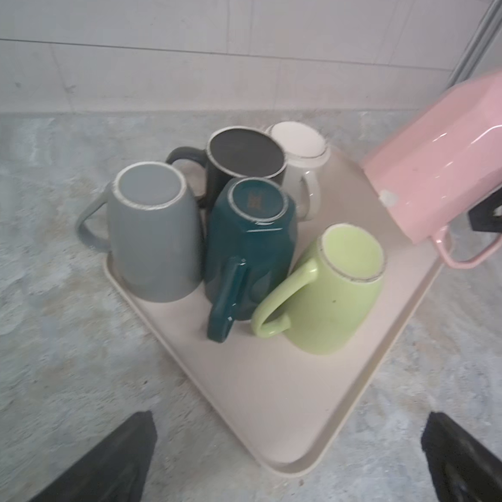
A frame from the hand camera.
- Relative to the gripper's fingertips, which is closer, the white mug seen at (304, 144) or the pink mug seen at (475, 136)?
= pink mug
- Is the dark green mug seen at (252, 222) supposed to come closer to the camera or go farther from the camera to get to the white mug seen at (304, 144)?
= farther
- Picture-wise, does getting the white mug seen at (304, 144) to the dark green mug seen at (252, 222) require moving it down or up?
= down
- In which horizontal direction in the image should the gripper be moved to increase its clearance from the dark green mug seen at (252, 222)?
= right
